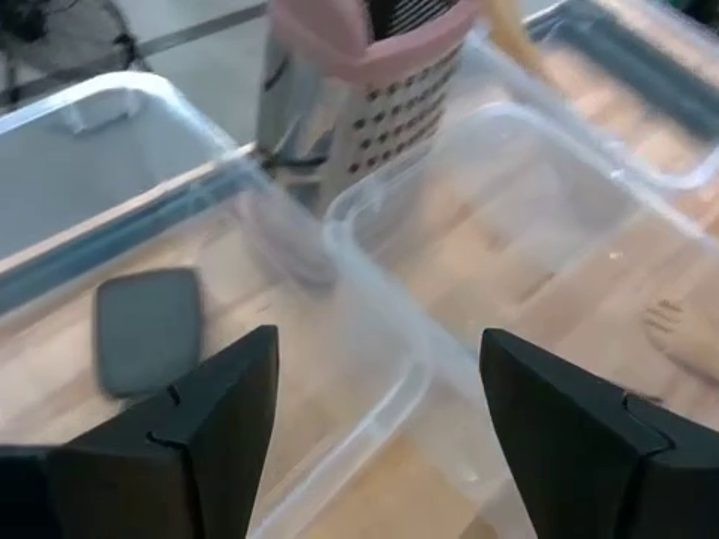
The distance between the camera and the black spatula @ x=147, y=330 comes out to 13.2 inches.
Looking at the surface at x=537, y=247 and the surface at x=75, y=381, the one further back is the surface at x=537, y=247.
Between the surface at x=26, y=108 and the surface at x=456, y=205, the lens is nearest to the surface at x=26, y=108.
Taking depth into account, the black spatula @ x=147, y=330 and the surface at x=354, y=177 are 7.1 inches apart.
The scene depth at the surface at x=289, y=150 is 12.7 inches.
